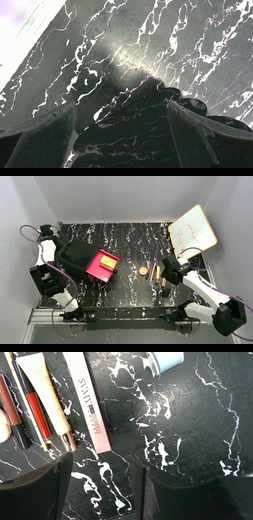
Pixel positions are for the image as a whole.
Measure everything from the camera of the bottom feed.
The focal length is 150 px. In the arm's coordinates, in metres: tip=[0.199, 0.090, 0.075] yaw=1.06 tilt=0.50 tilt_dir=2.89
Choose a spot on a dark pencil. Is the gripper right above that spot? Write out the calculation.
Dark pencil: at (25, 378)
Where the gripper would land: (106, 436)
Offset right in the image ~ -0.099 m
Offset up in the image ~ 0.071 m
Image right, in the arm's axes = (cos(yaw), sin(yaw)) = (cos(1.06), sin(1.06)) = (0.489, 0.872)
Image up, in the arm's axes = (-sin(yaw), cos(yaw)) = (-0.872, 0.489)
Move = offset right * image right + offset up * image up = -0.099 * (0.489, 0.872) + 0.071 * (-0.872, 0.489) = (-0.110, -0.052) m
Goal = tip + move = (0.199, 0.090) + (-0.110, -0.052) = (0.089, 0.038) m
Length of the move = sqrt((-0.110)**2 + (-0.052)**2) = 0.122 m
Lined up (within 0.02 m)? 0.122 >= 0.02, so no
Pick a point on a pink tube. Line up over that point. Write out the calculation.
Pink tube: at (87, 401)
Where the gripper would land: (106, 436)
Offset right in the image ~ -0.024 m
Offset up in the image ~ 0.045 m
Image right, in the arm's axes = (cos(yaw), sin(yaw)) = (cos(1.06), sin(1.06)) = (0.489, 0.872)
Image up, in the arm's axes = (-sin(yaw), cos(yaw)) = (-0.872, 0.489)
Move = offset right * image right + offset up * image up = -0.024 * (0.489, 0.872) + 0.045 * (-0.872, 0.489) = (-0.051, 0.001) m
Goal = tip + move = (0.199, 0.090) + (-0.051, 0.001) = (0.148, 0.091) m
Length of the move = sqrt((-0.051)**2 + 0.001**2) = 0.051 m
Lined up before moving (within 0.02 m)? 0.051 >= 0.02, so no
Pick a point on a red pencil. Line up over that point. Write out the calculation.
Red pencil: at (34, 408)
Where the gripper would land: (106, 436)
Offset right in the image ~ -0.095 m
Offset up in the image ~ 0.034 m
Image right, in the arm's axes = (cos(yaw), sin(yaw)) = (cos(1.06), sin(1.06)) = (0.489, 0.872)
Image up, in the arm's axes = (-sin(yaw), cos(yaw)) = (-0.872, 0.489)
Move = offset right * image right + offset up * image up = -0.095 * (0.489, 0.872) + 0.034 * (-0.872, 0.489) = (-0.076, -0.066) m
Goal = tip + move = (0.199, 0.090) + (-0.076, -0.066) = (0.123, 0.024) m
Length of the move = sqrt((-0.076)**2 + (-0.066)**2) = 0.101 m
Lined up before moving (within 0.02 m)? 0.101 >= 0.02, so no
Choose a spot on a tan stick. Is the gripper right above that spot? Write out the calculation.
Tan stick: at (26, 401)
Where the gripper would land: (106, 436)
Offset right in the image ~ -0.106 m
Offset up in the image ~ 0.042 m
Image right, in the arm's axes = (cos(yaw), sin(yaw)) = (cos(1.06), sin(1.06)) = (0.489, 0.872)
Image up, in the arm's axes = (-sin(yaw), cos(yaw)) = (-0.872, 0.489)
Move = offset right * image right + offset up * image up = -0.106 * (0.489, 0.872) + 0.042 * (-0.872, 0.489) = (-0.088, -0.072) m
Goal = tip + move = (0.199, 0.090) + (-0.088, -0.072) = (0.111, 0.018) m
Length of the move = sqrt((-0.088)**2 + (-0.072)**2) = 0.114 m
Lined up (within 0.02 m)? 0.114 >= 0.02, so no
